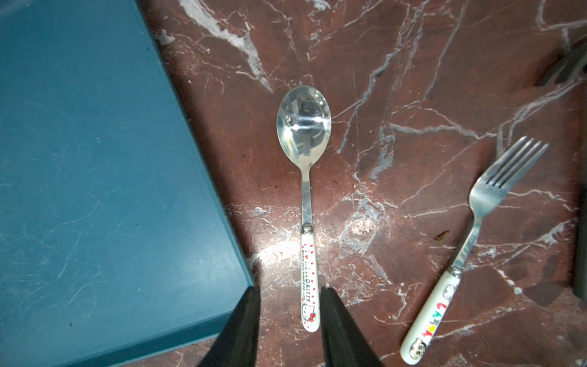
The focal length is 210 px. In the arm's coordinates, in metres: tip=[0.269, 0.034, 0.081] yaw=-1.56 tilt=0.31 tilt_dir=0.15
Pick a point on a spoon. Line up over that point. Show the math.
Spoon: at (304, 124)
Spot straight below the gripper: (294, 233)
Offset right in the picture ≈ 0.007 m
Offset up in the picture ≈ 0.077 m
Picture right, in the arm's axes = (cos(yaw), sin(yaw)) = (cos(-1.56), sin(-1.56)) = (0.011, -1.000)
Picture up, in the arm's axes = (-sin(yaw), cos(yaw)) = (1.000, 0.011)
Move = offset right × picture right + offset up × picture up = 0.007 × (0.011, -1.000) + 0.077 × (1.000, 0.011) = (0.077, -0.006) m
Target = tip + move = (0.269, 0.034) + (0.077, -0.006) = (0.346, 0.028) m
Distance to move = √(0.077² + (-0.006)²) = 0.077 m
Lined up to begin with (within 0.02 m)? 0.077 ≥ 0.02, so no
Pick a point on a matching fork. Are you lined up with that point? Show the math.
Matching fork: at (508, 168)
Spot straight below the gripper: (294, 233)
Offset right in the picture ≈ 0.149 m
Offset up in the picture ≈ 0.050 m
Picture right, in the arm's axes = (cos(yaw), sin(yaw)) = (cos(-1.56), sin(-1.56)) = (0.011, -1.000)
Picture up, in the arm's axes = (-sin(yaw), cos(yaw)) = (1.000, 0.011)
Move = offset right × picture right + offset up × picture up = 0.149 × (0.011, -1.000) + 0.050 × (1.000, 0.011) = (0.052, -0.148) m
Target = tip + move = (0.269, 0.034) + (0.052, -0.148) = (0.321, -0.114) m
Distance to move = √(0.052² + (-0.148)²) = 0.157 m
Lined up (within 0.02 m)? 0.157 ≥ 0.02, so no
